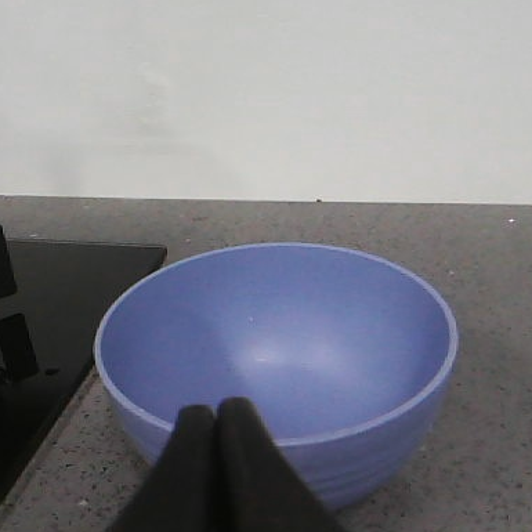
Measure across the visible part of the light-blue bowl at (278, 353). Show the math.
Real size ≈ 14.3 cm
Edges: (104, 318), (440, 404)
Size in the image = √((440 − 104)² + (404 − 318)²) = 347 px
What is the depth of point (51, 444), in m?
0.338
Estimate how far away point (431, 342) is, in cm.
29.3
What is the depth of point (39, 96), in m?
0.590
